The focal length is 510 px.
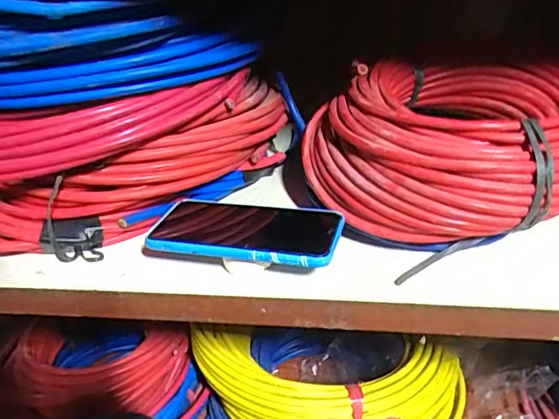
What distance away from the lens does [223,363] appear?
0.609 m

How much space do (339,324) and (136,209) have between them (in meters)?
0.211

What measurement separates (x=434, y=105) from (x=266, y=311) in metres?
0.277

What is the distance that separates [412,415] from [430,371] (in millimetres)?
59

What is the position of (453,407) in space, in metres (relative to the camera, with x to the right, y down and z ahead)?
(0.227, 0.257, 0.663)

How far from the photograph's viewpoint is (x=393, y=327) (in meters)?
0.389

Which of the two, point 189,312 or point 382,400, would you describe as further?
point 382,400

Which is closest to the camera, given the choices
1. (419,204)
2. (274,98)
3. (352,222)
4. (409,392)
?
(419,204)

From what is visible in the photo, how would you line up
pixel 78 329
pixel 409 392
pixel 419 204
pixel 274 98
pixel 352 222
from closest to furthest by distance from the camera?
pixel 419 204 → pixel 352 222 → pixel 274 98 → pixel 409 392 → pixel 78 329

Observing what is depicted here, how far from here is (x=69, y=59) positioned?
377 mm

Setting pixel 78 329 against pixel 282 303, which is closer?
pixel 282 303

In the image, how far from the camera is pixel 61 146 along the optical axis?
41.3cm

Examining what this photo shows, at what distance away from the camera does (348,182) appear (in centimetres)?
42.5

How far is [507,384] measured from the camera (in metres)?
0.705

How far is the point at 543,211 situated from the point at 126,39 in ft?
1.070

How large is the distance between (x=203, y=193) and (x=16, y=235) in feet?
0.558

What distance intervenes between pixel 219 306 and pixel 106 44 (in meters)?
0.215

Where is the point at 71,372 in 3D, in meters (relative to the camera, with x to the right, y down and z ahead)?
(-0.269, 0.212, 0.664)

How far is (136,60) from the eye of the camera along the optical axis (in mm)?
393

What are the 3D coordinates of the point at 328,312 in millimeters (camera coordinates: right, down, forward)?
(37, 79, 388)

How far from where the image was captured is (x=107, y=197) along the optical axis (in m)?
0.450

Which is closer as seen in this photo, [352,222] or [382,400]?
[352,222]

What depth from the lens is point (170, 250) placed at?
16.49 inches
